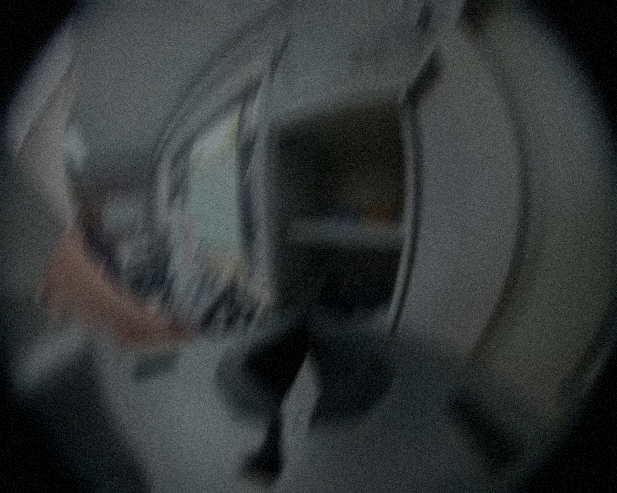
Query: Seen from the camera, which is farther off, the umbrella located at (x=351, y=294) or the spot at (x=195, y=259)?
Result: the spot at (x=195, y=259)
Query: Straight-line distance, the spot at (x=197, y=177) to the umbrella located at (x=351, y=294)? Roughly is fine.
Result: roughly 247 cm
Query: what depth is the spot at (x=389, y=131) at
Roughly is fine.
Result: roughly 24 cm
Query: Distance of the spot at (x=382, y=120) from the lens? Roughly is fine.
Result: roughly 20 cm
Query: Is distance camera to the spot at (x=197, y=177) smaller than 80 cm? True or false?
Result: false
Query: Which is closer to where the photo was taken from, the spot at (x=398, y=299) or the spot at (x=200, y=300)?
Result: the spot at (x=200, y=300)
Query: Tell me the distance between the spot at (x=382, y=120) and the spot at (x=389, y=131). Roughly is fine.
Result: roughly 6 cm
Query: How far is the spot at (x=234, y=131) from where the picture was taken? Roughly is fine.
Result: roughly 121 cm
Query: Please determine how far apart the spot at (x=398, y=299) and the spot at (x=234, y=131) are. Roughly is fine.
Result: roughly 187 cm
